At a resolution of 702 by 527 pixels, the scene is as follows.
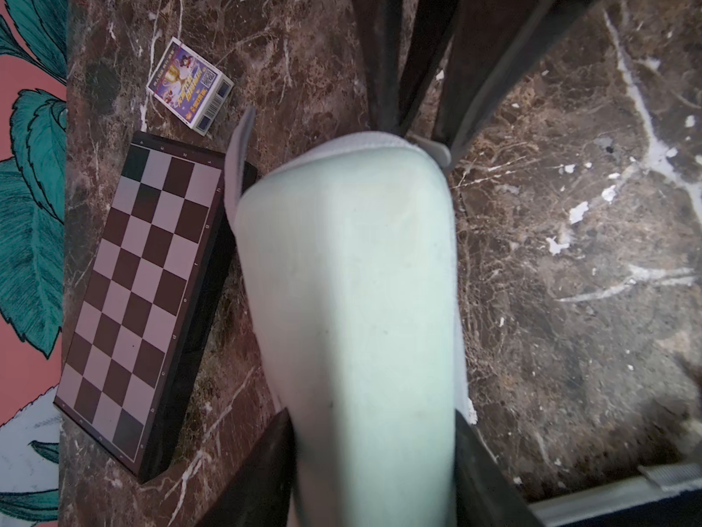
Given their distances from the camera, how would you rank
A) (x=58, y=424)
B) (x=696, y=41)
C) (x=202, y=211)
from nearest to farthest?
1. (x=696, y=41)
2. (x=202, y=211)
3. (x=58, y=424)

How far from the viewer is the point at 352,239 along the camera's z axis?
0.249ft

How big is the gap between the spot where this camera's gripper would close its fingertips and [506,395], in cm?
14.7

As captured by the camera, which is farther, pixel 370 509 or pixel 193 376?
pixel 193 376

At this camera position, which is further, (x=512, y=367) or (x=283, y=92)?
(x=283, y=92)

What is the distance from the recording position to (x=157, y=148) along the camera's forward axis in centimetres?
30.0

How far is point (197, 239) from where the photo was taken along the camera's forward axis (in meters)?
0.271

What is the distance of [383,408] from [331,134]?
0.777ft

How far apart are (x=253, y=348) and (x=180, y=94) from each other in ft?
0.840

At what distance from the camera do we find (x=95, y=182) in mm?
381

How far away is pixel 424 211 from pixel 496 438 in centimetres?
19.1

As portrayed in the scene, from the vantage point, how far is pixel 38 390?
38.7 cm

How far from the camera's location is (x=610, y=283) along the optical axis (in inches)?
7.08

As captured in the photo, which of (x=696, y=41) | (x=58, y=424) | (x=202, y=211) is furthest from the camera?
(x=58, y=424)

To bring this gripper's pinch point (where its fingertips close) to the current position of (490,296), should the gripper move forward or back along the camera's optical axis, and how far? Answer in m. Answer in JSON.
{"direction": "forward", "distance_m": 0.108}

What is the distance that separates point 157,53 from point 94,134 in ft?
0.431

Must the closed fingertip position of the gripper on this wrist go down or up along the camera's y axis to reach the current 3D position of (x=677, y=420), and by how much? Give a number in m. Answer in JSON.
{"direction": "down", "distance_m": 0.037}

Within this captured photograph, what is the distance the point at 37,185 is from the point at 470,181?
0.553 meters

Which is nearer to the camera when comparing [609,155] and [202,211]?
[609,155]

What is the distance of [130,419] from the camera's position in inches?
11.17

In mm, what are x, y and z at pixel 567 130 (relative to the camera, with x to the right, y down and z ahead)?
(149, -86, 194)

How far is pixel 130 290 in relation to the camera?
297mm

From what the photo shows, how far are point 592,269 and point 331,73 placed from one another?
0.835 ft

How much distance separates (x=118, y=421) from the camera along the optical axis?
289 millimetres

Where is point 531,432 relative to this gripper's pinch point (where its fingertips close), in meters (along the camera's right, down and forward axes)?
(0.114, 0.055, 0.094)

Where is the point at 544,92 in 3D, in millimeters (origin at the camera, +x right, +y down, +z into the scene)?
(138, -114, 201)

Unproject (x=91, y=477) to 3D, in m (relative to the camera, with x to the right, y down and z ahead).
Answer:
(-0.282, 0.218, 0.340)
